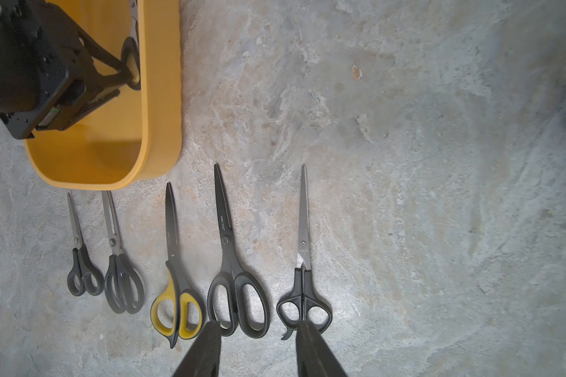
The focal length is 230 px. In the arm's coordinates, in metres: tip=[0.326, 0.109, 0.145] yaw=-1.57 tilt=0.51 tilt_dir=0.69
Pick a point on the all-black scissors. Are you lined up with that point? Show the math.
All-black scissors: at (231, 277)
Going straight down, the gripper lands at: (304, 248)
Error right in the image ≈ -0.078 m
Error up in the image ≈ -0.038 m
Image right, in the arm's axes = (cos(yaw), sin(yaw)) = (cos(-1.57), sin(-1.57)) = (0.001, -1.000)
Image up, in the arm's axes = (-sin(yaw), cos(yaw)) = (1.000, 0.001)
Move = error right · image right + error up · image up = -0.078 · (0.001, -1.000) + (-0.038) · (1.000, 0.001) = (-0.038, 0.078) m
Target = tip + move = (0.326, 0.109) + (-0.038, 0.078) = (0.288, 0.187) m
Length of the move = √((-0.038)² + 0.078²) = 0.087 m
Lined up (within 0.02 m)? 0.087 ≥ 0.02, so no
